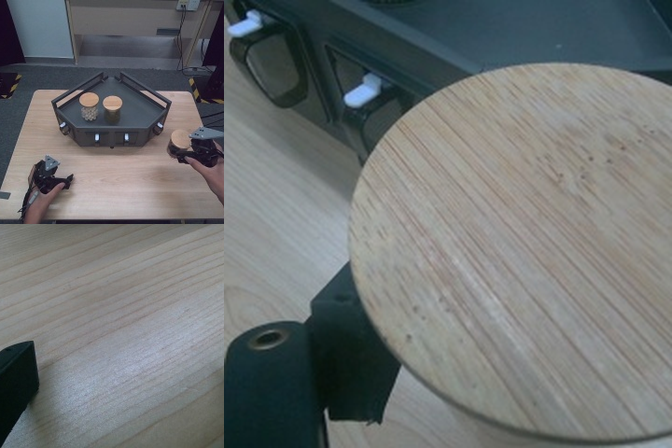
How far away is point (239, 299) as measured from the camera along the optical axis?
28.4 cm

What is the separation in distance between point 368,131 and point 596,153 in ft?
0.636

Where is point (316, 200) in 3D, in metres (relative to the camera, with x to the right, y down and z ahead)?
(-0.097, -0.018, 0.327)

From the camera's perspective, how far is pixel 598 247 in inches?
2.26

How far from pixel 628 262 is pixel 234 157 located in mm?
366

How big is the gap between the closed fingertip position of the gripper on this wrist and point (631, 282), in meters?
0.056

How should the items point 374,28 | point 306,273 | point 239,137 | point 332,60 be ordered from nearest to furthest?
point 374,28 < point 332,60 < point 306,273 < point 239,137

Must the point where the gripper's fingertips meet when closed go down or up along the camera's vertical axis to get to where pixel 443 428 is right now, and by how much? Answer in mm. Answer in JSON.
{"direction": "down", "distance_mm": 107}

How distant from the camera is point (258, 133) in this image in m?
0.374

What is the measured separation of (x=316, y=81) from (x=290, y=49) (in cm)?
2.6

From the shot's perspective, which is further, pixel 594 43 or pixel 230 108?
pixel 230 108

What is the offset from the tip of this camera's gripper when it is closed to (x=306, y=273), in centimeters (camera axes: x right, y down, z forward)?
(-12.0, 2.7, 18.2)

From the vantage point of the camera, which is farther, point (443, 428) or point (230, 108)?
point (230, 108)

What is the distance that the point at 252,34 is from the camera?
277 millimetres

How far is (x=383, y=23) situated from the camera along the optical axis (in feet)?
0.678

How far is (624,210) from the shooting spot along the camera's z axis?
60 mm

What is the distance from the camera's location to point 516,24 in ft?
0.771

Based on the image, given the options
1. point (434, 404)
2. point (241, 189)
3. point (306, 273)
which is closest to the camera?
point (434, 404)

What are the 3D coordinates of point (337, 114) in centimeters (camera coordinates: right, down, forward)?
(-7.9, -8.0, 31.2)

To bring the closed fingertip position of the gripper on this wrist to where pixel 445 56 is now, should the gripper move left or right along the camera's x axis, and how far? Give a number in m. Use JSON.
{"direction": "left", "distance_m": 0.028}

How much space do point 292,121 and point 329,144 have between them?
47mm

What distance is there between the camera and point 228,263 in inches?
11.82

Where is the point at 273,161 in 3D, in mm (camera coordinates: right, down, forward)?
(-138, -51, 354)

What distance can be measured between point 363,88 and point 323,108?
0.297ft

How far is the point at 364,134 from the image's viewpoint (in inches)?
9.54

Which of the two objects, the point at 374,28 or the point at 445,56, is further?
the point at 374,28

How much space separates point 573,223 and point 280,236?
285mm
